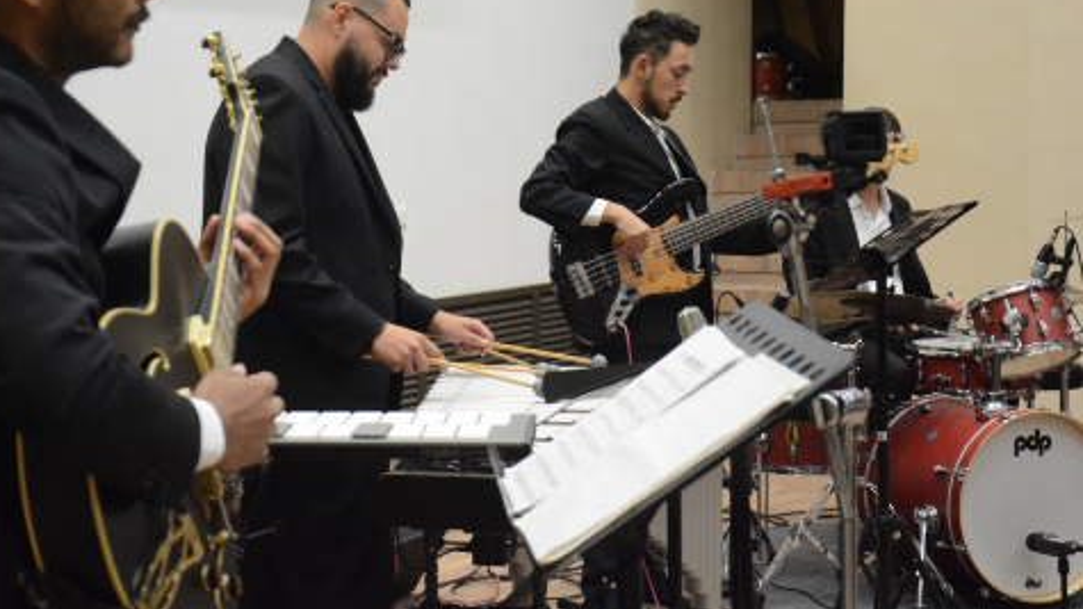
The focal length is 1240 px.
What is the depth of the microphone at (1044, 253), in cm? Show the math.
Edge pixels: (1062, 227), (1030, 275)
Actual span parallel to the image plane: about 23.1 cm
Span in pixels = sqrt((1062 - 1030)^2 + (275 - 227)^2) = 58 px
Depth = focal length * actual span / span in pixels = 1240 * 23.1 / 58 = 493.9 cm
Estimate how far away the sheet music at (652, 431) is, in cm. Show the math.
Edge pixels: (528, 549), (785, 365)
Actual span parallel to the image plane: about 36.4 cm
Span in pixels = sqrt((785 - 528)^2 + (549 - 365)^2) = 316 px
Depth = focal length * actual span / span in pixels = 1240 * 36.4 / 316 = 142.8 cm
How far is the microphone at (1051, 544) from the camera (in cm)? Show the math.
Edge pixels: (1026, 538), (1082, 552)
Actual span parallel to the image plane: about 20.4 cm
Span in pixels = sqrt((1082 - 1026)^2 + (552 - 538)^2) = 58 px
Depth = focal length * actual span / span in pixels = 1240 * 20.4 / 58 = 436.1 cm
